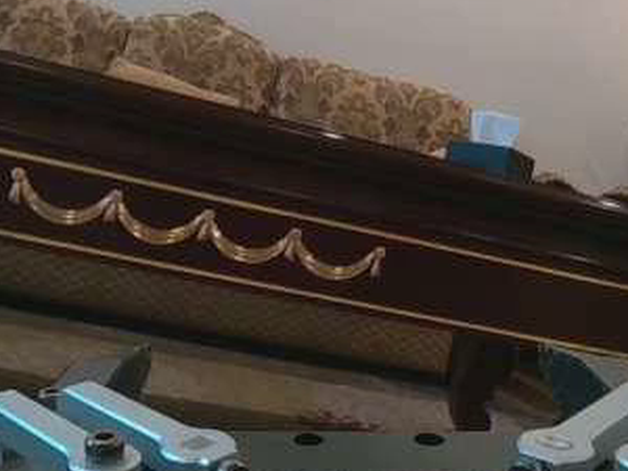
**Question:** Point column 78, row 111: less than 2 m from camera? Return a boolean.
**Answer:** True

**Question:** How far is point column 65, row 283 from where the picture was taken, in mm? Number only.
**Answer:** 2133

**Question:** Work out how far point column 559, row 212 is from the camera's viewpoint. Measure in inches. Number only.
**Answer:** 41.9

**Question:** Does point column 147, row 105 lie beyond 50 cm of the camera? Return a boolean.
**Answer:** True

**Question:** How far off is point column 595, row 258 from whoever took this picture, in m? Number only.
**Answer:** 1.103

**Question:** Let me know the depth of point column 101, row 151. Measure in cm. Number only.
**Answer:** 94.2

